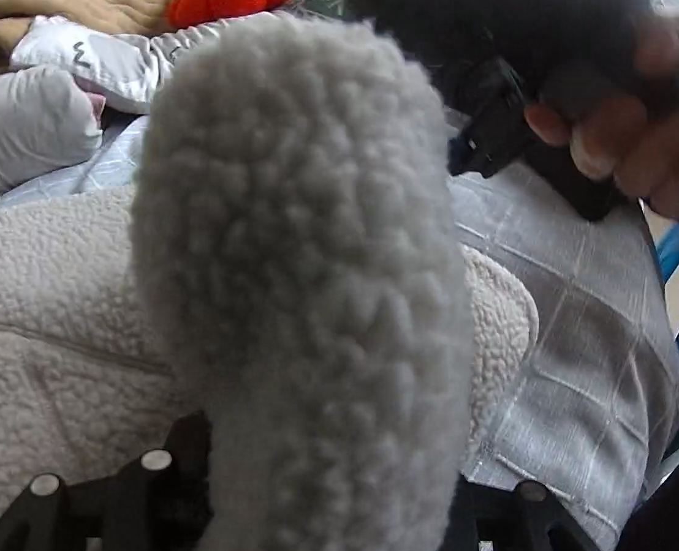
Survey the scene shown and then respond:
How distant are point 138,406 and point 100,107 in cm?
54.5

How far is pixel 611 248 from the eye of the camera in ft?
0.991

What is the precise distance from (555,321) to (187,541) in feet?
0.893

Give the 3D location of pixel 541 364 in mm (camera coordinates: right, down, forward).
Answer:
(139, 57, 225)

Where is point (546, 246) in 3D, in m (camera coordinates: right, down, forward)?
(0.187, -0.029, 0.303)

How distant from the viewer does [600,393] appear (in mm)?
207

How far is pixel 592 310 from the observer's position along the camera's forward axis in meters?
0.254

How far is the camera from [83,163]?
46.8cm

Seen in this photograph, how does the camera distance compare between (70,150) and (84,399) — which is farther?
(70,150)

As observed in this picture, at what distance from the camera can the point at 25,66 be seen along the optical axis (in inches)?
13.72

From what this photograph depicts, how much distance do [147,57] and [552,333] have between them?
821 mm

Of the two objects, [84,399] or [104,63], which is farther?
[104,63]

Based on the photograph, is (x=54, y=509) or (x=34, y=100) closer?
(x=54, y=509)

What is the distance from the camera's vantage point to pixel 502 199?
354mm

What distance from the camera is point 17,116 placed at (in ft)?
1.137

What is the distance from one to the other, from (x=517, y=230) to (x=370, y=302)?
0.312 meters

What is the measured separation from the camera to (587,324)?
9.70 inches
